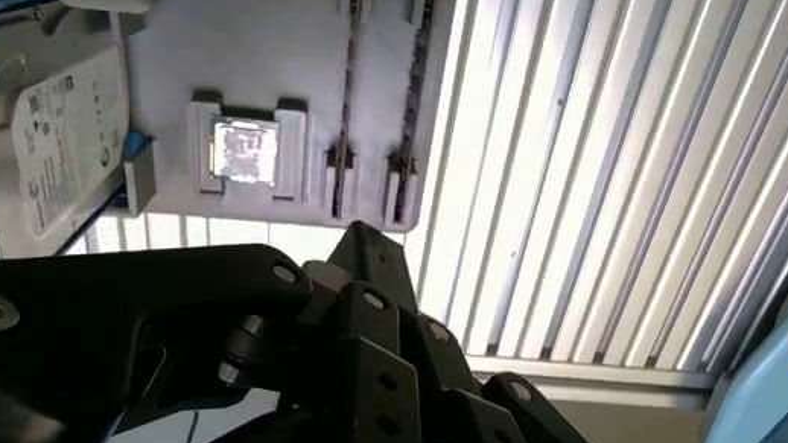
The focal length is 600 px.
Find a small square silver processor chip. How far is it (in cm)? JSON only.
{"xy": [245, 142], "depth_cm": 33.4}
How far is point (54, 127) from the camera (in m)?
0.251
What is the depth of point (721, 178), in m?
0.364
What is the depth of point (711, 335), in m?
0.427
